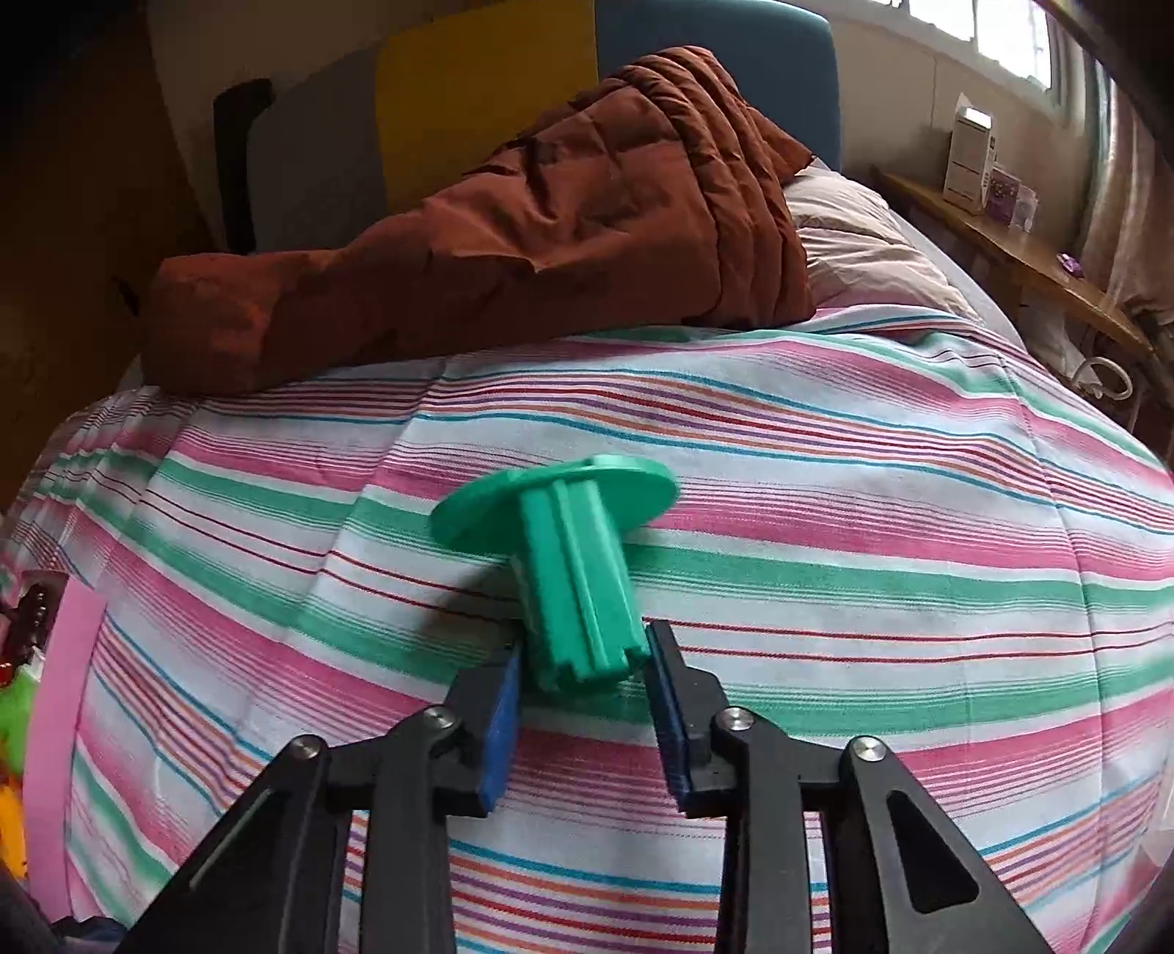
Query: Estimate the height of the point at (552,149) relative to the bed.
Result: It's 75 millimetres up.
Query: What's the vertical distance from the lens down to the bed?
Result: The camera is at 126 millimetres.
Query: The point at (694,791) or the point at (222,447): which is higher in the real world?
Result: It's the point at (694,791).
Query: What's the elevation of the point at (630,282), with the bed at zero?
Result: It's 24 millimetres up.
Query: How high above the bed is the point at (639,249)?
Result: Its height is 37 millimetres.
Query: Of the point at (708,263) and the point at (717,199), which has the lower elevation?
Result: The point at (708,263) is lower.
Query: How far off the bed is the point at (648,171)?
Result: Its height is 65 millimetres.
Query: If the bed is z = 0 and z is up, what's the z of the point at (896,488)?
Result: Its height is 0 millimetres.
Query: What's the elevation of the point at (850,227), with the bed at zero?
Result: Its height is 20 millimetres.
